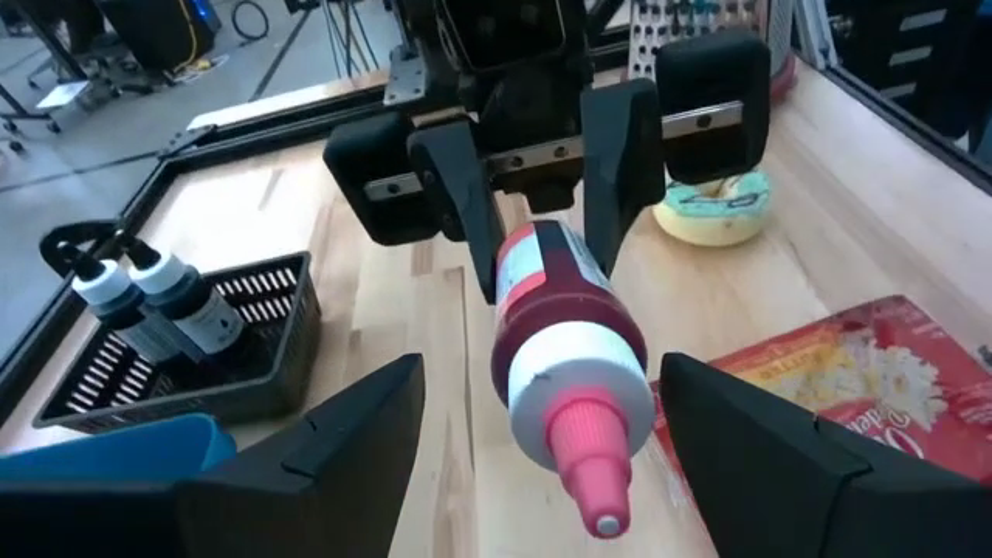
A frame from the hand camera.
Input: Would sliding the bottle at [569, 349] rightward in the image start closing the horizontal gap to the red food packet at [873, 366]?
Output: Yes
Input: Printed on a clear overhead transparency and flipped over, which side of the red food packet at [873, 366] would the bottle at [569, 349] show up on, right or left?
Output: Right
